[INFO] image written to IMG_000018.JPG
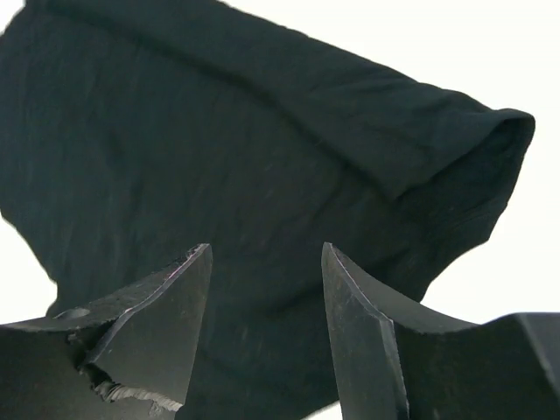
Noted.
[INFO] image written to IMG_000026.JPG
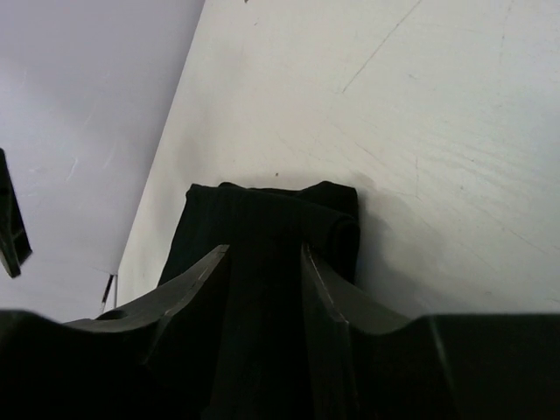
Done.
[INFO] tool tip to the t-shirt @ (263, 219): 5.3 cm.
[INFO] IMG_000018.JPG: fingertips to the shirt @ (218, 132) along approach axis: 21.5 cm.
